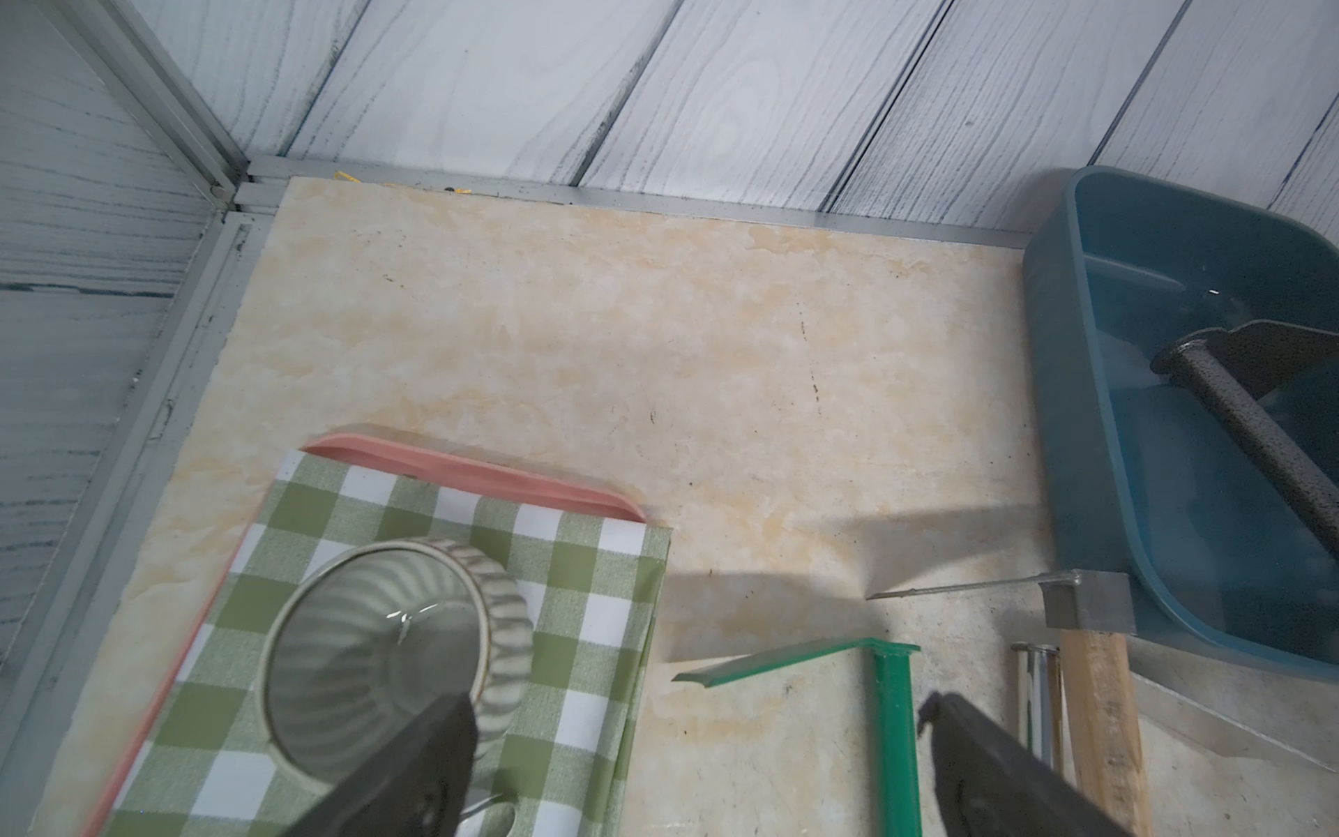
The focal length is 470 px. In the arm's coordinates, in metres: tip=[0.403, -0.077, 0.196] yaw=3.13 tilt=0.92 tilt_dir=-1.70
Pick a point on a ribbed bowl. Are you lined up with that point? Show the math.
Ribbed bowl: pixel (406, 626)
Spot straight below the gripper: (637, 688)
Error right in the image ≈ -0.124 m
Error up in the image ≈ 0.029 m
Image right, in the arm's axes = (cos(yaw), sin(yaw)) = (cos(3.13), sin(3.13)) = (-1.000, 0.012)
Image up, in the arm's axes = (-sin(yaw), cos(yaw)) = (-0.012, -1.000)
Move = error right × image right + error up × image up = -0.124 × (-1.000, 0.012) + 0.029 × (-0.012, -1.000) = (0.124, -0.030) m
New position = tip + move = (0.403, -0.077) + (0.124, -0.030) = (0.527, -0.107) m
Length of the move = √(0.124² + (-0.030)²) = 0.128 m
Lined up (within 0.02 m)? 0.128 ≥ 0.02, so no
